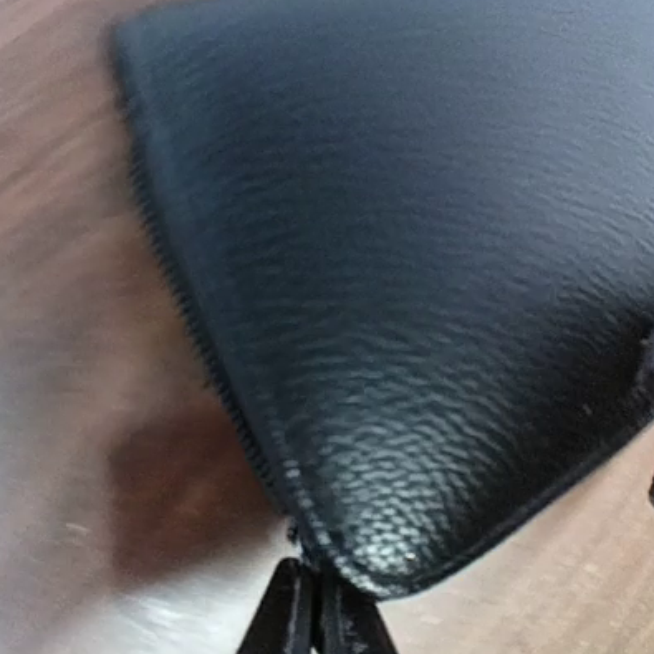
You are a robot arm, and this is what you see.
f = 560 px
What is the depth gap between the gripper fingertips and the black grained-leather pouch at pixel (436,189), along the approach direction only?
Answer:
Roughly 23 mm.
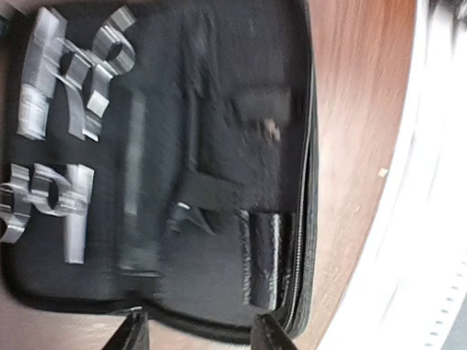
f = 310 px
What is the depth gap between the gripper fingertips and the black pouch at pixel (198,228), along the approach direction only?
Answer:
Roughly 90 mm.
